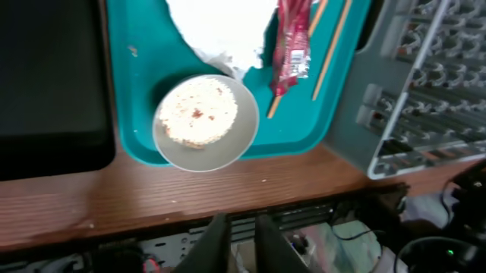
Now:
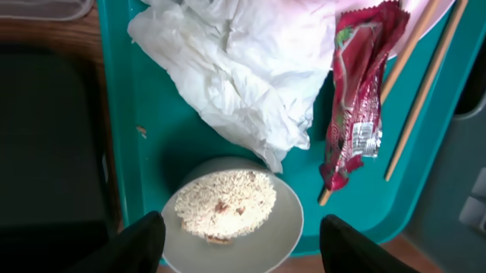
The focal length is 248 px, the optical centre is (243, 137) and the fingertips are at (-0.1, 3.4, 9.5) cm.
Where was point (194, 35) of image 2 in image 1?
out of view
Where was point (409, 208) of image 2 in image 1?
[327, 120]
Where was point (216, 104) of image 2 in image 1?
[197, 27]
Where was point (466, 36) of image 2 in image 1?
out of view
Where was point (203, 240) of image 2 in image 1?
[182, 145]
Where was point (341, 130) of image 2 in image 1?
[283, 50]
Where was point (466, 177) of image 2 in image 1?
[360, 91]
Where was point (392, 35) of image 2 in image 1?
out of view
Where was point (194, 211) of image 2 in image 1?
[176, 118]
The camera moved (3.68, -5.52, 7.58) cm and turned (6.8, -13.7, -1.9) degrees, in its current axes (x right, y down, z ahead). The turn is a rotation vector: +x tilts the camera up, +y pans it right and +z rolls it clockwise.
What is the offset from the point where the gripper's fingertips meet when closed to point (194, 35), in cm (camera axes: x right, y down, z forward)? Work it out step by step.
Same point in image 1: out of view, so can't triangulate
Estimated depth ≈ 16.0 cm
Right of the camera = (x − centre x) × depth / focal length = (194 − 243) × 16.0 / 248 = -3.2 cm
Down from the camera = (y − centre y) × depth / focal length = (35 − 137) × 16.0 / 248 = -6.6 cm
From the fingertips = (right, down, depth) − fingertips = (-3.2, -6.6, 16.0) − (-0.1, 3.4, 9.5) = (-3.1, -10.0, 6.5) cm
Between the fingers? no
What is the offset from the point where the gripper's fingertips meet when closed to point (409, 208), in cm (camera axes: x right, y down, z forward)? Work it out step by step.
Same point in image 1: (327, 120)
Lens distortion: small
Corrected for the turn = (327, 120) rotated by (-6.8, 13.7, 1.9) degrees = (401, 154)
Shift in y = 154 − 208 = -54 px
Pixels from centre = 154 − 137 = 17 px
Depth = (focal length × move down − pixels from centre × move ahead) / shift = (248 × (-5.52) − 17 × 7.58) / (-54) = (-1368.96 − 128.86) / (-54) = -1497.82 / (-54) = 27.7 cm
Right of the camera ≈ 18.8 cm
Down from the camera ≈ 8.1 cm
From the fingertips = (right, down, depth) − fingertips = (18.8, 8.1, 27.7) − (-0.1, 3.4, 9.5) = (18.9, 4.7, 18.2) cm
Between the fingers? no
